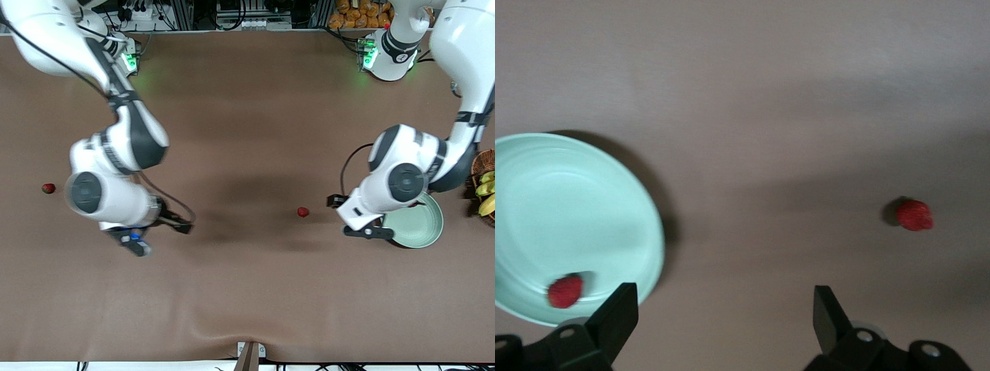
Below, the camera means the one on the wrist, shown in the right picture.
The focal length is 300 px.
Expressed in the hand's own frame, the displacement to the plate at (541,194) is 18.7 centimetres left, 4.6 centimetres up and 12.8 centimetres forward.
